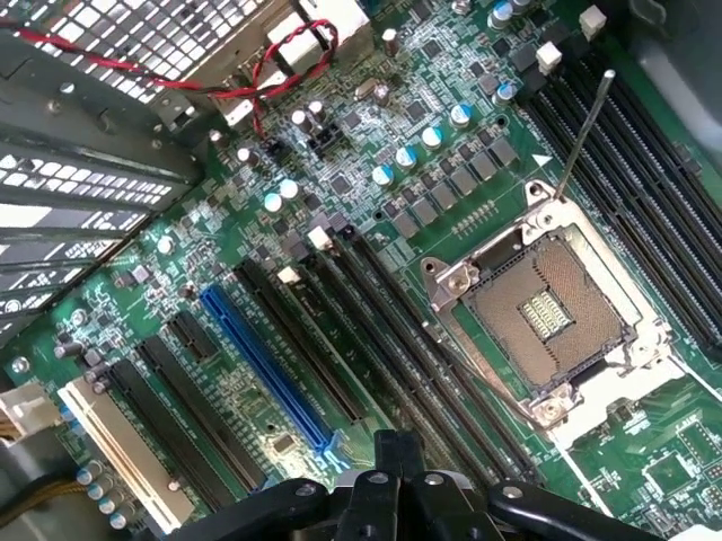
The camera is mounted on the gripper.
Operator: the depth at the green motherboard at <373, 215>? Answer in a sentence.
Robot: The camera is 20.1 centimetres from the green motherboard at <373, 215>.
Operator: how far away is the spot at pixel <676, 513> from the camera in this shot
Answer in a sentence.
Robot: The camera is 20.0 centimetres from the spot at pixel <676, 513>.
Operator: What's the camera's distance to the spot at pixel <86, 417>? Tell me briefly.
Robot: Roughly 20.7 centimetres from the viewpoint.
